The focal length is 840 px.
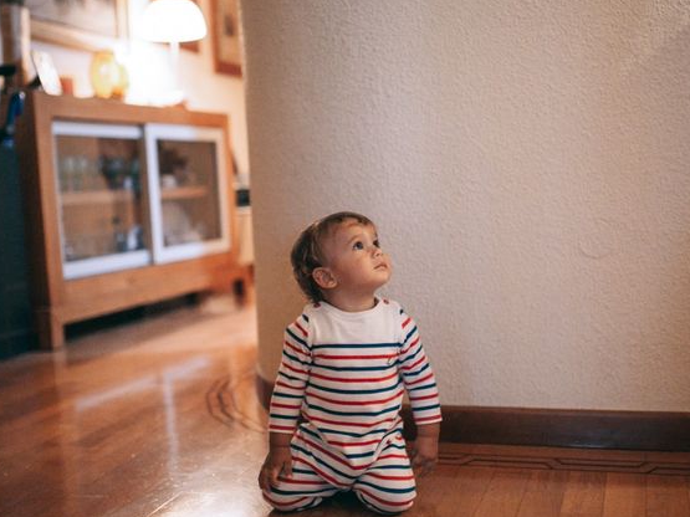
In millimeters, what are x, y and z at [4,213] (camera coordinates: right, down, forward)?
(-1218, -162, 3046)

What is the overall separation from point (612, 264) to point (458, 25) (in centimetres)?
61

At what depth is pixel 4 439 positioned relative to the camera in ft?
6.84

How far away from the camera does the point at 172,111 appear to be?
3.87m

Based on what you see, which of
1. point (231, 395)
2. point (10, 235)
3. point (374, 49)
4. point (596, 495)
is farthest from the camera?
point (10, 235)

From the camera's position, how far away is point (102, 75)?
3.72 m

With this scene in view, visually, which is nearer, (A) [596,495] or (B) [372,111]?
(A) [596,495]

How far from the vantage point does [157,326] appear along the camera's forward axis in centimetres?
365

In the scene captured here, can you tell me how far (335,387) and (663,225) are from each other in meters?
0.78

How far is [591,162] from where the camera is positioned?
178cm

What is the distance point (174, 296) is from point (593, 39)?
271 cm

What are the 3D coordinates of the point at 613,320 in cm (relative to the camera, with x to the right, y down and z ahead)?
(58, 13, 180)

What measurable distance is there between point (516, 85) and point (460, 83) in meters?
0.12

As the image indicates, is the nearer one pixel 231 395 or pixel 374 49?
pixel 374 49

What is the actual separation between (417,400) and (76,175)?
2355 mm

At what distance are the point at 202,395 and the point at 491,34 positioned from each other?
130cm

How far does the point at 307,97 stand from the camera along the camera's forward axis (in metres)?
1.98

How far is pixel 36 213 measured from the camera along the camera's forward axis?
314cm

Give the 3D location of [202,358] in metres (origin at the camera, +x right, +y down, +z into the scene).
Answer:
(-0.50, 0.35, 2.94)

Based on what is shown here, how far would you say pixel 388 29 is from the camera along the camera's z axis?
6.16 ft

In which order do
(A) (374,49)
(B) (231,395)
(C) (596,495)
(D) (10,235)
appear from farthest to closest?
(D) (10,235), (B) (231,395), (A) (374,49), (C) (596,495)

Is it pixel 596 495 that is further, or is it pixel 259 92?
pixel 259 92

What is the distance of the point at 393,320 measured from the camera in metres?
1.58
